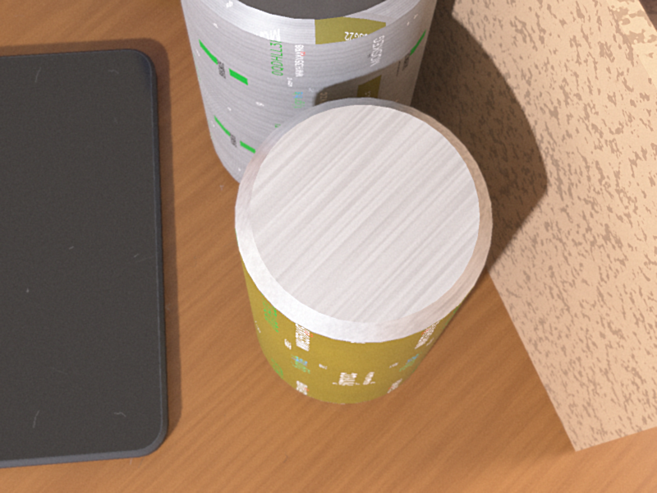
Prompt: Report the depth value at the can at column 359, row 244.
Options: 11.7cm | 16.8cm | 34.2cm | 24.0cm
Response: 24.0cm

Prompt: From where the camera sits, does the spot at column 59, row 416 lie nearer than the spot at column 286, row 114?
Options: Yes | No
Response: No

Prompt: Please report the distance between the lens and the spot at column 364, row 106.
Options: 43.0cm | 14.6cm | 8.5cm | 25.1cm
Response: 25.1cm

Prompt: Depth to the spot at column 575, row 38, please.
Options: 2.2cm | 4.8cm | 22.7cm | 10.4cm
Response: 22.7cm

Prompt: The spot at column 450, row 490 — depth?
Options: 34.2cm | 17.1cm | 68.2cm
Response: 34.2cm

